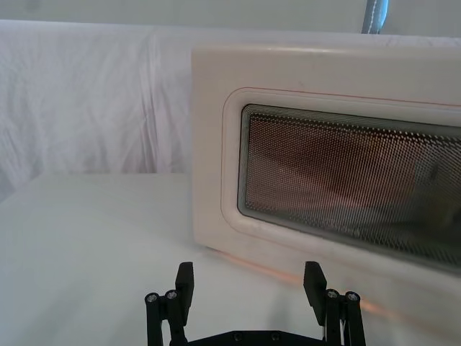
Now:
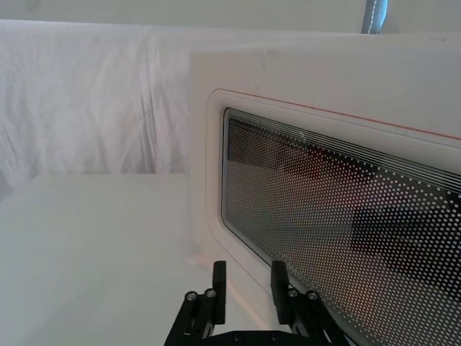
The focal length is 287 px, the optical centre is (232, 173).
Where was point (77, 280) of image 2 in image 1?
[79, 280]
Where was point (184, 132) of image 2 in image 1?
[184, 132]
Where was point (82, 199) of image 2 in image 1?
[83, 199]
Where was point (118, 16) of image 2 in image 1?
[119, 16]
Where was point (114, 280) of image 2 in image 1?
[116, 279]
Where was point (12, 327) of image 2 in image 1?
[15, 326]
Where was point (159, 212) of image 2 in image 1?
[160, 212]
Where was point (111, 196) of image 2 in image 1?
[112, 196]
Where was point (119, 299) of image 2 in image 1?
[121, 298]
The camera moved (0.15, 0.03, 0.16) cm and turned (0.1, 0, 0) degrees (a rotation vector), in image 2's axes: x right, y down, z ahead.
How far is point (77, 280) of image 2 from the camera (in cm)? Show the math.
Same point in image 1: (79, 280)
Lens distortion: small
Corrected for the turn = (79, 280) rotated by (-0.1, 0, 0) degrees = (79, 281)
Shift in x = 79 − 77 = 2 px, too small to triangulate
Estimated depth ≈ 32.6 cm
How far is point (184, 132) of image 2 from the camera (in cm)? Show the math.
Same point in image 1: (184, 132)
Lens distortion: small
Corrected for the turn = (184, 132) rotated by (-0.1, 0, 0) degrees = (184, 133)
Shift in y = 133 − 132 = 1 px, too small to triangulate
Estimated depth ≈ 67.0 cm
